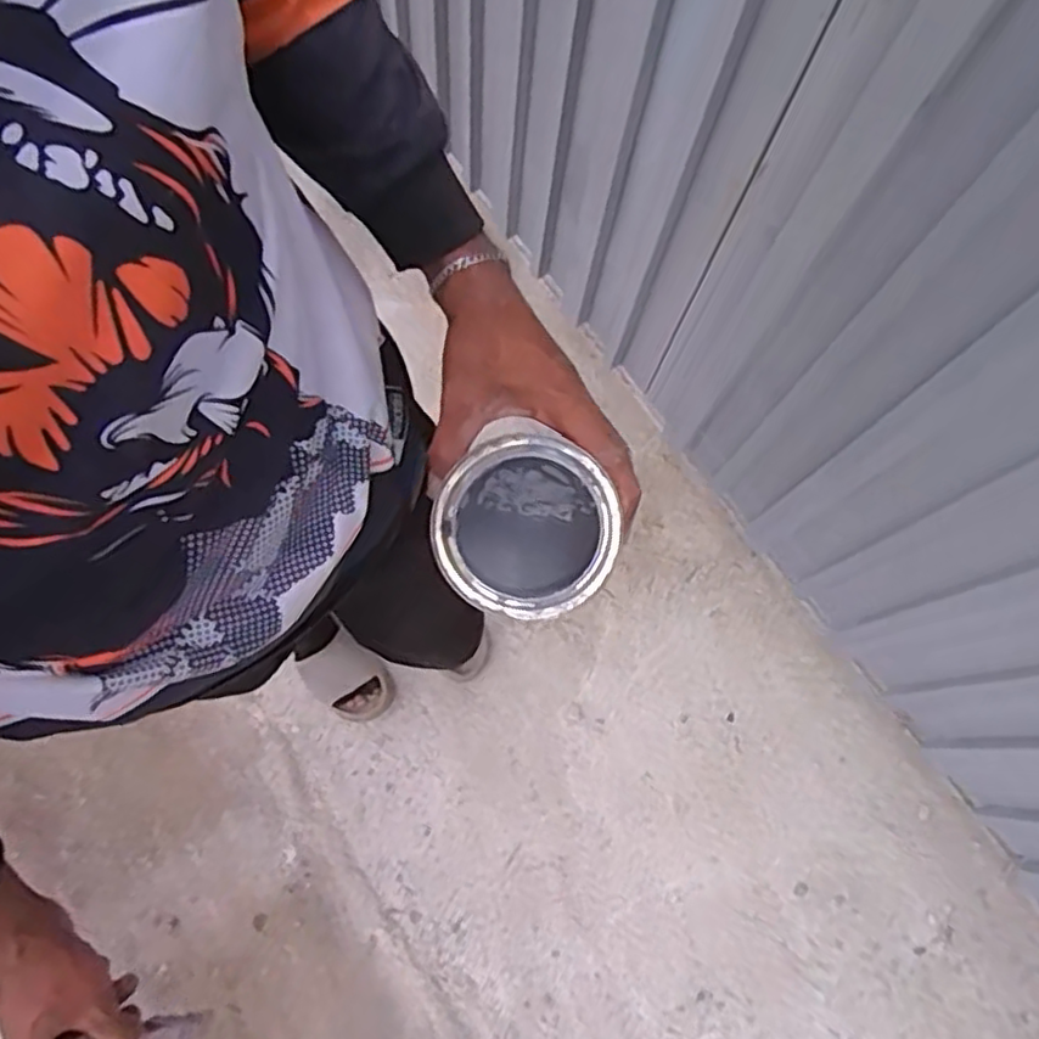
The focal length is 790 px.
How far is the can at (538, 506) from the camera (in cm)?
50.3
